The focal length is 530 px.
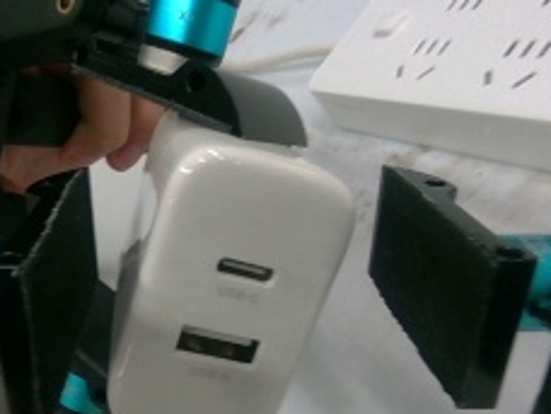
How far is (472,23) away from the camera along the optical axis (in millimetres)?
235

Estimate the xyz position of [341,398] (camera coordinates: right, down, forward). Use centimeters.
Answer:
(2.4, 7.1, 19.7)

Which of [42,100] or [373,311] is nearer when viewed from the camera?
[42,100]

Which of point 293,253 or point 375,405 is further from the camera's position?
point 375,405

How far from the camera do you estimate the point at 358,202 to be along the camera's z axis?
25.3 cm

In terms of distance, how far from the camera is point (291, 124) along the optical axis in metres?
0.09

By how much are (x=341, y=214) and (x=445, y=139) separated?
0.564ft

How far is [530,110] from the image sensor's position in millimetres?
191

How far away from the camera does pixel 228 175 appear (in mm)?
70

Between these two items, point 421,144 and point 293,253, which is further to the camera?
point 421,144

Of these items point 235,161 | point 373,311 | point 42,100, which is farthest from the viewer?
point 373,311

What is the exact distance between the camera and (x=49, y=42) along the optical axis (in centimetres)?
10.4

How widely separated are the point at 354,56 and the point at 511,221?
0.11 metres

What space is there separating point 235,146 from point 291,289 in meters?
0.02

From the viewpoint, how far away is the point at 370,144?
0.889 ft

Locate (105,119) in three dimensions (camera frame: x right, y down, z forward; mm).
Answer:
(-56, -29, 168)

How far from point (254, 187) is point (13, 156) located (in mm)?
128

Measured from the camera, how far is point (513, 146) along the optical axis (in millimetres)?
208

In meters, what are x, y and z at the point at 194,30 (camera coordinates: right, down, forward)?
(-0.014, -0.030, 0.089)

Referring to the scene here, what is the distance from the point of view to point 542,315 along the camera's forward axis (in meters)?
0.08

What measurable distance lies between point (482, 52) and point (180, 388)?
0.630 feet

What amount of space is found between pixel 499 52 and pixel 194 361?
7.37 inches

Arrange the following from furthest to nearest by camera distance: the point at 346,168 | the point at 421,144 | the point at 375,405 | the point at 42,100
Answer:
the point at 346,168 → the point at 421,144 → the point at 375,405 → the point at 42,100
